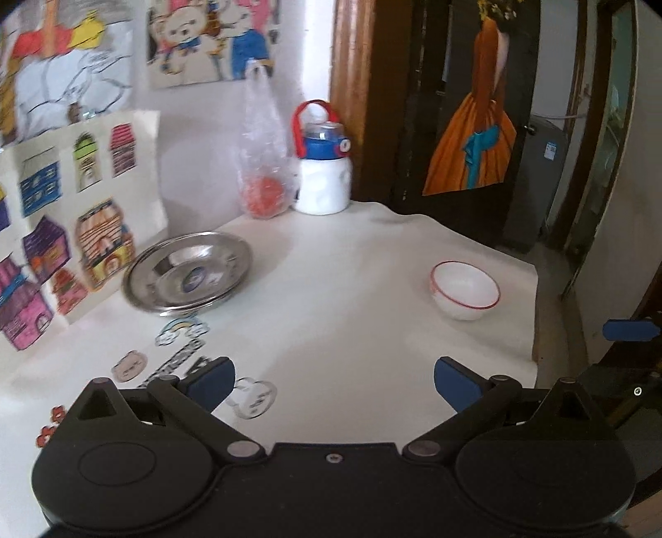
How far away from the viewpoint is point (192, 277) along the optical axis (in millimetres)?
367

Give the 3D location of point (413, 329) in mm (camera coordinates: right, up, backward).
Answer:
(87, -48, -331)

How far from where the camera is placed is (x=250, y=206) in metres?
0.480

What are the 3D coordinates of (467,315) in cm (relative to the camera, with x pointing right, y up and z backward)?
(15.2, -3.5, -32.9)

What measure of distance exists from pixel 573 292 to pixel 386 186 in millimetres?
1334

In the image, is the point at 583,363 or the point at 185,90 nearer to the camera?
the point at 185,90

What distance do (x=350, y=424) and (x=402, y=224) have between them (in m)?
0.377

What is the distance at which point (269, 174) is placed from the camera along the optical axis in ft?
1.490

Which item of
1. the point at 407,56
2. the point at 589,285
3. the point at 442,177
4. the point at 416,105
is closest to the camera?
the point at 407,56

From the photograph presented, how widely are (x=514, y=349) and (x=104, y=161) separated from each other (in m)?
0.530

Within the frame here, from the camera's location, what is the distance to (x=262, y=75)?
402 millimetres

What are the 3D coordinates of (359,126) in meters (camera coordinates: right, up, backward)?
(0.049, 0.304, -0.537)

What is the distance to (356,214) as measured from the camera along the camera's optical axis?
545 millimetres

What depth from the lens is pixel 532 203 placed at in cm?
158.0

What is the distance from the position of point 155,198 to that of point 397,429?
404 mm

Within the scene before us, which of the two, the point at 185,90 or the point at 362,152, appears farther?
the point at 362,152

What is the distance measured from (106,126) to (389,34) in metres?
0.541

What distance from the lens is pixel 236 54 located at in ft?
1.204

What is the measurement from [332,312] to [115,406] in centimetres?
28.8

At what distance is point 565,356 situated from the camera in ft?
3.613

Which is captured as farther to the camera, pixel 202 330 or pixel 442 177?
pixel 442 177

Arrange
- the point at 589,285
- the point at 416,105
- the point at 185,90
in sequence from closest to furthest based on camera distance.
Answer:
the point at 185,90, the point at 416,105, the point at 589,285

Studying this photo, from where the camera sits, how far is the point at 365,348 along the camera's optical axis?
12.11 inches
